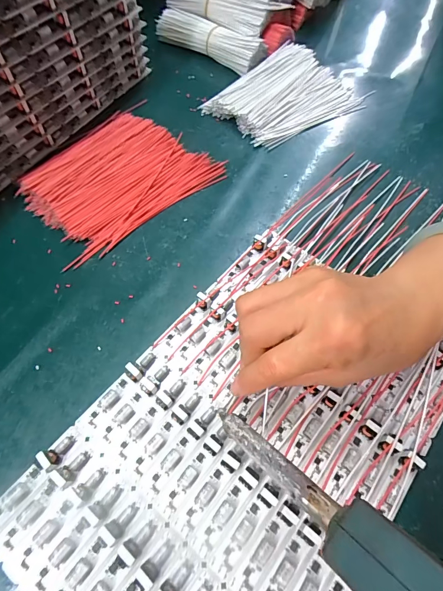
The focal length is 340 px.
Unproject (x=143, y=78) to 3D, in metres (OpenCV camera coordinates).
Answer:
(-0.096, -0.269, 0.418)

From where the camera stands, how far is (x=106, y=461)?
22.1 cm

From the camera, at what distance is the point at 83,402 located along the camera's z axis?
0.783ft

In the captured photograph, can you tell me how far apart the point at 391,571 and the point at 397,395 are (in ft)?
0.486

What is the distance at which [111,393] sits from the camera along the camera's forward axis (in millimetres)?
235

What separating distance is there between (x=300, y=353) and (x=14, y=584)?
0.208 meters

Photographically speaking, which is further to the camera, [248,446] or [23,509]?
[23,509]

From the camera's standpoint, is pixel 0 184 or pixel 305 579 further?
pixel 0 184

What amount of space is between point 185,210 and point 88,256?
0.098 meters

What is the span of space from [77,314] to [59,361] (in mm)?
39

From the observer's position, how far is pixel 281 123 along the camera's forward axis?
377 millimetres

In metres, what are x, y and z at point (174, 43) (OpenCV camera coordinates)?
(-0.062, -0.332, 0.443)

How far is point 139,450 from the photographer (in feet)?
0.739

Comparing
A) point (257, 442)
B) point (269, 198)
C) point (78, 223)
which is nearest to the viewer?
point (257, 442)

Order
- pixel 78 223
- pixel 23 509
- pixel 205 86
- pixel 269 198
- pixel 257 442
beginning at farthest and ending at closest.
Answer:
pixel 205 86
pixel 269 198
pixel 78 223
pixel 23 509
pixel 257 442

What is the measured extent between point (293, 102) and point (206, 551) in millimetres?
433

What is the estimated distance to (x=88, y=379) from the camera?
0.806 ft

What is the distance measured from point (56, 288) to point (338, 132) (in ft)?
1.106

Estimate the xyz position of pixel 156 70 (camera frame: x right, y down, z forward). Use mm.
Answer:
(-83, -287, 428)

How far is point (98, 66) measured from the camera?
0.350 metres

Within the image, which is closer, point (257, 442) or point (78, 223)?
point (257, 442)

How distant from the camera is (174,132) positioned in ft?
1.233

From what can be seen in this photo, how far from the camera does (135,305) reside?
27.7cm
